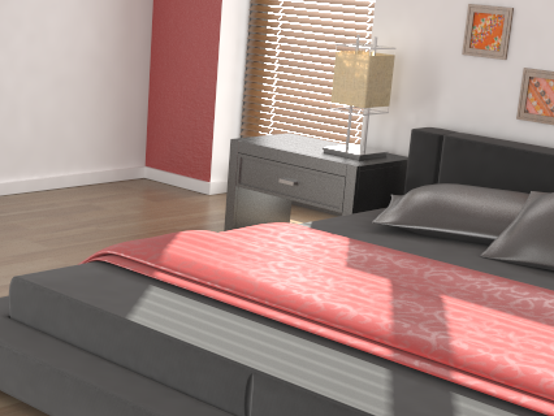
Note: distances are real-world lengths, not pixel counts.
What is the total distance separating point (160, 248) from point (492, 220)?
1.23m

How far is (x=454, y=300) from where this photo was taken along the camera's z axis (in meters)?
3.20

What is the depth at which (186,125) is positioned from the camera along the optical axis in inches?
239

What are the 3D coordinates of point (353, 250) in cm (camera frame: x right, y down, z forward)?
(24, 13, 365)

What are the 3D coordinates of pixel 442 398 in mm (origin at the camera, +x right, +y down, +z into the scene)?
(363, 418, 2532)

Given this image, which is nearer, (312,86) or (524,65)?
(524,65)

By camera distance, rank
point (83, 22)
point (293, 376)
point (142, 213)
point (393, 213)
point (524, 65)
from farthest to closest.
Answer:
point (83, 22), point (142, 213), point (524, 65), point (393, 213), point (293, 376)

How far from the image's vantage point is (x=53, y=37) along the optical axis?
568 cm

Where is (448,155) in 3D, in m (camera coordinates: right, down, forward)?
(0.68, -0.21, 4.70)

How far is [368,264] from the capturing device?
3510mm

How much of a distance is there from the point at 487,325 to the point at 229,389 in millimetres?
697

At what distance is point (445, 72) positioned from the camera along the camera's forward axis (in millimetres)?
4893

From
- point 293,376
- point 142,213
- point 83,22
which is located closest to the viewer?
point 293,376

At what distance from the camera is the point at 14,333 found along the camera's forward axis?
3.07m

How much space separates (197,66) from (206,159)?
0.47 metres

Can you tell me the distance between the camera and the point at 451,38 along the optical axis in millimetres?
4857

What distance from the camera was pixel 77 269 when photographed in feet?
10.8

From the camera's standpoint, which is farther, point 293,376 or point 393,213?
point 393,213

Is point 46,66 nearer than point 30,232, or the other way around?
point 30,232

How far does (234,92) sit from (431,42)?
1382mm

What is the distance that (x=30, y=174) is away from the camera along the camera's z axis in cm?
573

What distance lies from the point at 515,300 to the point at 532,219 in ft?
2.11

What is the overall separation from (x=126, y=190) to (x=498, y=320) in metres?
3.29
